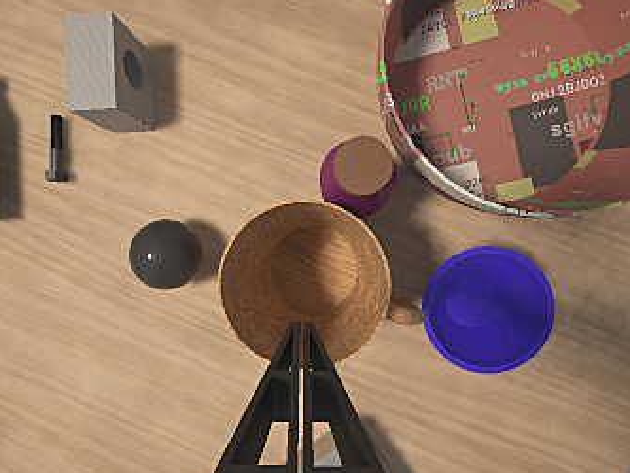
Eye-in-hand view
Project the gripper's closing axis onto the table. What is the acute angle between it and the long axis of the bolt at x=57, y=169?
89 degrees
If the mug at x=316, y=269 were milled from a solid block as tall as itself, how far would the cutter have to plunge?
0.118 m
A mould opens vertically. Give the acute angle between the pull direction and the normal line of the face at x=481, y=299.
0 degrees
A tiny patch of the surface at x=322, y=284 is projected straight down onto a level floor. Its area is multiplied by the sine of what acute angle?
90 degrees
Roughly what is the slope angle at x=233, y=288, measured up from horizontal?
89 degrees
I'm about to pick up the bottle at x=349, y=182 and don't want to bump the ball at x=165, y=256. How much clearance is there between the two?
0.104 m
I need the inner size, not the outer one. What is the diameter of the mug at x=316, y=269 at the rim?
0.089 m
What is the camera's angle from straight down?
3 degrees
